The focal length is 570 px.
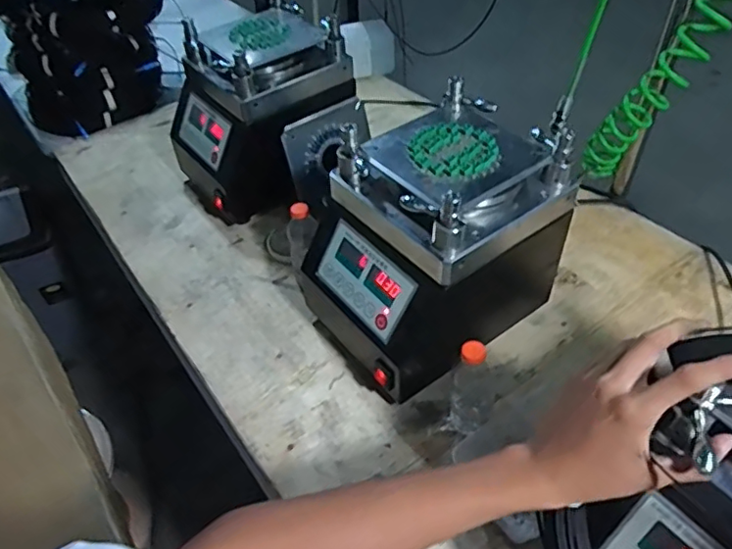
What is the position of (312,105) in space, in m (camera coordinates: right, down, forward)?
(-0.092, -0.286, 0.965)

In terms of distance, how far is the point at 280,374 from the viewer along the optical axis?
0.800 meters

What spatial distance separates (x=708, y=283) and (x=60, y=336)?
175.0cm

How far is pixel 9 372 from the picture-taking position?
3.356ft

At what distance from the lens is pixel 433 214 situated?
599 mm

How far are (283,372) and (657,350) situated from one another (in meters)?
0.501

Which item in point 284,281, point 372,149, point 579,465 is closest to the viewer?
point 579,465

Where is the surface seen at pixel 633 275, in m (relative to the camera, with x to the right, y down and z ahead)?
(0.416, 0.002, 0.908)

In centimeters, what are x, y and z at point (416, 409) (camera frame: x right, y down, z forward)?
(6.6, 17.6, 74.9)

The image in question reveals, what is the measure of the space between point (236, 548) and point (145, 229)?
78.5 centimetres

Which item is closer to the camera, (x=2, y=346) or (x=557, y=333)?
(x=557, y=333)

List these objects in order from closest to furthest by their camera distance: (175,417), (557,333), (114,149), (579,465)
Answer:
(579,465), (557,333), (114,149), (175,417)

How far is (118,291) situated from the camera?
1.807 m

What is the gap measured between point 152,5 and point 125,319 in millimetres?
995

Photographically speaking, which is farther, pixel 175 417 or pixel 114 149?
pixel 175 417

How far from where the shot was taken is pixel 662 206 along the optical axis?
73.61 inches

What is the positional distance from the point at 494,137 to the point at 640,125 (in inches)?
13.91

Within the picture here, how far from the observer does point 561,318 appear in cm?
84.6

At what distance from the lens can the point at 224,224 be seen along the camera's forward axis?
1.025 metres

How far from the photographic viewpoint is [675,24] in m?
0.808

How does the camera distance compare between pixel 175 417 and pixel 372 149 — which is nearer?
pixel 372 149

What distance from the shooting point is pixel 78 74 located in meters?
1.272

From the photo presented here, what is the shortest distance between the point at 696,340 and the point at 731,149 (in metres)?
2.193
